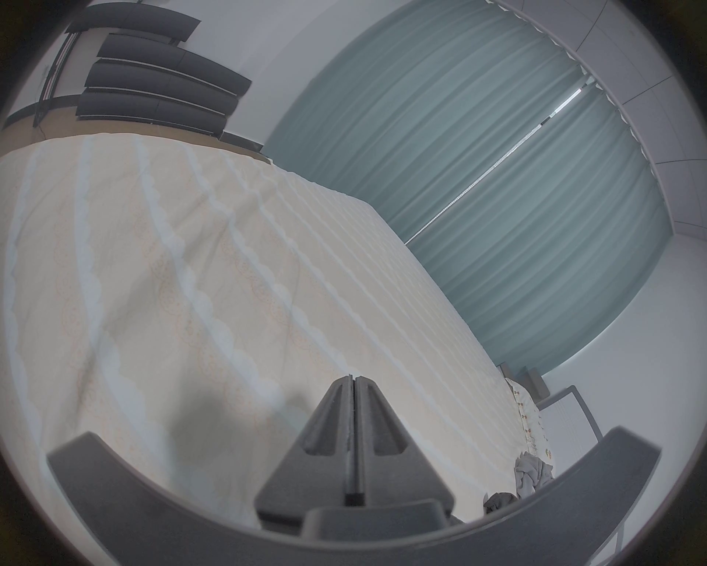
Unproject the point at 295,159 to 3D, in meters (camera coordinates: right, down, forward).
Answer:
(-0.509, -1.124, 1.516)

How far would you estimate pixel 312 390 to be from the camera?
14.5 cm

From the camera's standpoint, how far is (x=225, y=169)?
241 mm

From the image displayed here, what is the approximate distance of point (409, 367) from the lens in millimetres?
274

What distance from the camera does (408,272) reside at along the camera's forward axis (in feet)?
2.182

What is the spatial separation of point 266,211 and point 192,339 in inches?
8.40

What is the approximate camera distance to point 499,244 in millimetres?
1108

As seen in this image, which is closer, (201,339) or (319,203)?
(201,339)

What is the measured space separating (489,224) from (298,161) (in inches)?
64.53

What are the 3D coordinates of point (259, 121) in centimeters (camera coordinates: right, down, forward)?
(-83.5, -145.8, 128.9)

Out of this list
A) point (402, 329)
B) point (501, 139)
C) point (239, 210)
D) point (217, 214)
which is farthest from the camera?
point (501, 139)

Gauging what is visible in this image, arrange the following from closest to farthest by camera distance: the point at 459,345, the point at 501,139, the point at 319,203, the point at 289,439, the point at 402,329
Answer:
the point at 289,439, the point at 402,329, the point at 319,203, the point at 459,345, the point at 501,139

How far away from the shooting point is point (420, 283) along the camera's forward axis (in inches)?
27.76

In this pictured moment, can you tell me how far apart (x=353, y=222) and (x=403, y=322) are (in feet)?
1.094

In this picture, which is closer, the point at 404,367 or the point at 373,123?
the point at 404,367

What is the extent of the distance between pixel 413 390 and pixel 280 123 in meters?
2.229

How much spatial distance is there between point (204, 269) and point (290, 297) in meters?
0.088

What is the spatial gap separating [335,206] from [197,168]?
0.385 metres

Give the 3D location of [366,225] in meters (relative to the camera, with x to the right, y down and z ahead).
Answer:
(0.050, -0.202, 0.654)

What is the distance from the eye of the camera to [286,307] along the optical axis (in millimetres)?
182

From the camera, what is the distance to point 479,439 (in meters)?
0.284

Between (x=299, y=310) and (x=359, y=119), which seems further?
(x=359, y=119)

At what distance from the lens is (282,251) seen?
231mm
